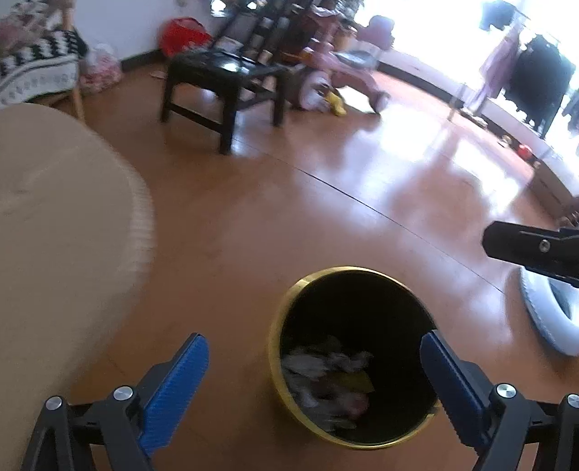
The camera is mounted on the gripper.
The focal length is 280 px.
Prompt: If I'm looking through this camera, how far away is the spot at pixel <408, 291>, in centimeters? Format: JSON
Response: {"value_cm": 37.8}

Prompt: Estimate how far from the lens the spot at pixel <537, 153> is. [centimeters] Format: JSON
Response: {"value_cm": 190.6}

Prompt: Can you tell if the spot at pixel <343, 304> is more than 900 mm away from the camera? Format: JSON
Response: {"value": false}

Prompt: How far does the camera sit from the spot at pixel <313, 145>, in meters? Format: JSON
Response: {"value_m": 1.086}

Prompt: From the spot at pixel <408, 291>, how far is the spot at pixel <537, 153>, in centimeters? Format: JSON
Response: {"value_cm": 293.3}

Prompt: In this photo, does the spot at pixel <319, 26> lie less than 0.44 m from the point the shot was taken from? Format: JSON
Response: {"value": false}

